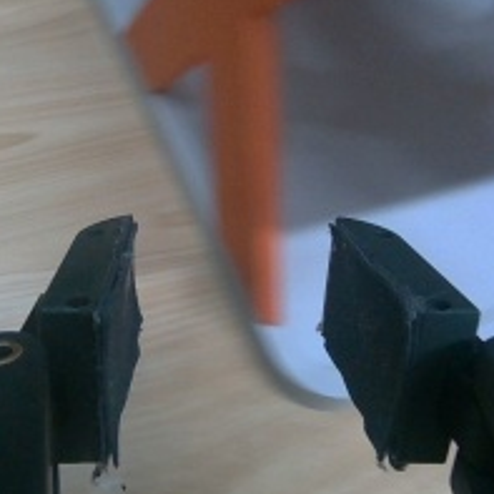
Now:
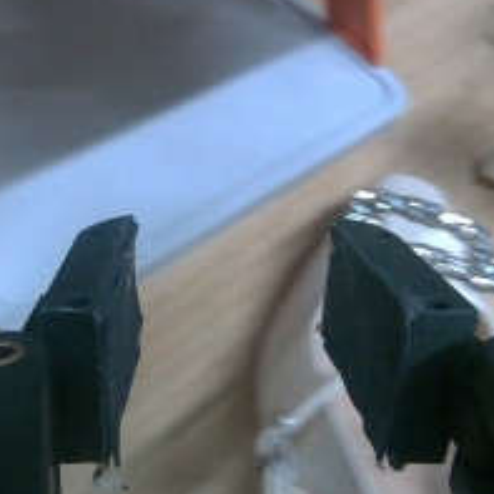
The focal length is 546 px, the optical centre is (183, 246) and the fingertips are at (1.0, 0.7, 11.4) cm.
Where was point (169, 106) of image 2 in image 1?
[477, 181]
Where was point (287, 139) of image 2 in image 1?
out of view
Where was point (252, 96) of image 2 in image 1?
out of view
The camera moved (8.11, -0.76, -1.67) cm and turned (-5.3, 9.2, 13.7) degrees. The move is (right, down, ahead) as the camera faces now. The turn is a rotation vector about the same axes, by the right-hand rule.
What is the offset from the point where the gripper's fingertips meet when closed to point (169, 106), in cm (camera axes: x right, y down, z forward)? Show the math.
Match in image 1: (477, 181)
Lens distortion: small
Corrected for the turn = (477, 181) rotated by (5.3, -9.2, -13.7) degrees = (350, 81)
Disparity in x = 350 − 169 = 181 px
Pixels from centre = 350 − 183 = 167 px
Depth = (focal length × move right − pixels from centre × move ahead) ÷ disparity = (546 × 8.11 − 167 × (-1.67)) ÷ 181 = (4428.06 − (-278.89)) ÷ 181 = 4706.95 ÷ 181 = 26.0 cm
Right of the camera = (x − centre x) × depth ÷ focal length = (169 − 183) × 26.0 ÷ 546 = -0.7 cm
Down from the camera = (y − centre y) × depth ÷ focal length = (106 − 246) × 26.0 ÷ 546 = -6.7 cm
Offset = (right, down, depth) − fingertips = (-0.7, -6.7, 26.0) − (1.0, 0.7, 11.4) = (-1.7, -7.4, 14.6) cm
Between the fingers? no
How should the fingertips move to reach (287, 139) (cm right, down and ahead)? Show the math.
Match in image 1: out of view, so can't triangulate
Depth ≈ 25.9 cm
Right of the camera = (x − centre x) × depth ÷ focal length = (287 − 183) × 25.9 ÷ 546 = 4.9 cm
Down from the camera = (y − centre y) × depth ÷ focal length = (139 − 246) × 25.9 ÷ 546 = -5.1 cm
Offset = (right, down, depth) − fingertips = (4.9, -5.1, 25.9) − (1.0, 0.7, 11.4) = (3.9, -5.8, 14.5) cm
Between the fingers? no
